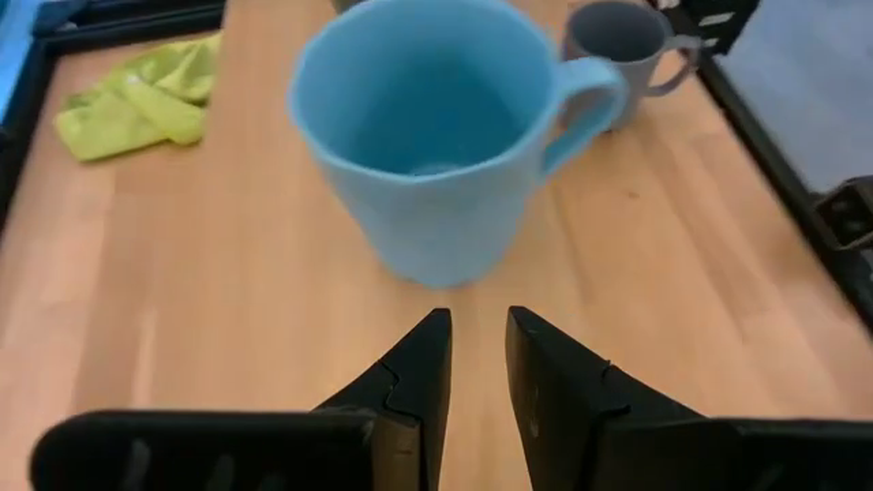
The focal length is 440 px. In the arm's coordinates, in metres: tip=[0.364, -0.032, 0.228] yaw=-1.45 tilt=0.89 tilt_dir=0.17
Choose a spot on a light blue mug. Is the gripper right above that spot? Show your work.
Light blue mug: at (434, 83)
Going straight down, the gripper lands at: (479, 403)
Error right in the image ~ -0.014 m
Error up in the image ~ 0.112 m
Image right, in the arm's axes = (cos(yaw), sin(yaw)) = (cos(-1.45), sin(-1.45)) = (0.121, -0.993)
Image up, in the arm's axes = (-sin(yaw), cos(yaw)) = (0.993, 0.121)
Move = error right * image right + error up * image up = -0.014 * (0.121, -0.993) + 0.112 * (0.993, 0.121) = (0.110, 0.027) m
Goal = tip + move = (0.364, -0.032) + (0.110, 0.027) = (0.474, -0.005) m
Length of the move = sqrt(0.110**2 + 0.027**2) = 0.113 m
Lined up (within 0.02 m)? 0.113 >= 0.02, so no
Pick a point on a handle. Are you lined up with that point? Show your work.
Handle: at (589, 74)
Going straight down, the gripper lands at: (479, 403)
Error right in the image ~ 0.042 m
Error up in the image ~ 0.092 m
Image right, in the arm's axes = (cos(yaw), sin(yaw)) = (cos(-1.45), sin(-1.45)) = (0.121, -0.993)
Image up, in the arm's axes = (-sin(yaw), cos(yaw)) = (0.993, 0.121)
Move = error right * image right + error up * image up = 0.042 * (0.121, -0.993) + 0.092 * (0.993, 0.121) = (0.096, -0.031) m
Goal = tip + move = (0.364, -0.032) + (0.096, -0.031) = (0.460, -0.063) m
Length of the move = sqrt(0.096**2 + (-0.031)**2) = 0.101 m
Lined up (within 0.02 m)? 0.101 >= 0.02, so no
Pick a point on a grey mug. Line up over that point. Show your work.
Grey mug: at (619, 32)
Going straight down, the gripper lands at: (479, 403)
Error right in the image ~ 0.141 m
Error up in the image ~ 0.330 m
Image right, in the arm's axes = (cos(yaw), sin(yaw)) = (cos(-1.45), sin(-1.45)) = (0.121, -0.993)
Image up, in the arm's axes = (-sin(yaw), cos(yaw)) = (0.993, 0.121)
Move = error right * image right + error up * image up = 0.141 * (0.121, -0.993) + 0.330 * (0.993, 0.121) = (0.345, -0.100) m
Goal = tip + move = (0.364, -0.032) + (0.345, -0.100) = (0.709, -0.132) m
Length of the move = sqrt(0.345**2 + (-0.100)**2) = 0.359 m
Already lined up (within 0.02 m)? 0.359 >= 0.02, so no
